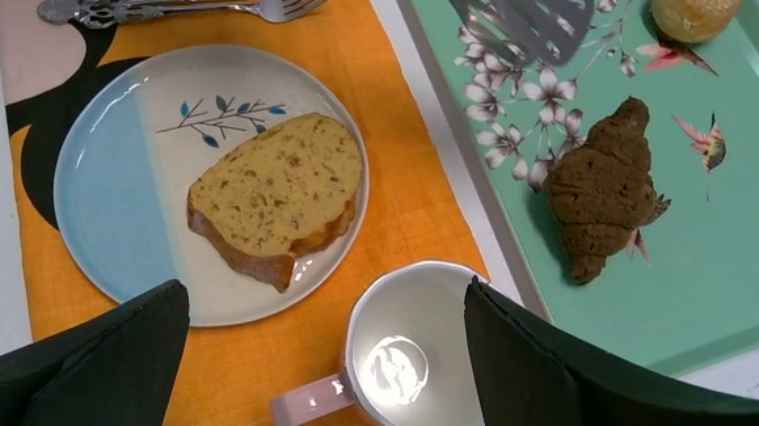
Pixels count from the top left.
Approach-axis distance from fingertips to the slice seen at (275,202), please. Give it in inches. Round it. Reply in plain English. To be level with the slice seen at (275,202), the gripper must still advance 6 inches.
Is the thin silver utensil seen at (278,9) inside 24 inches of the manipulator's finger tips? Yes
So if I just push forward from here, do I pass within 2 inches of the slice seen at (275,202)? No
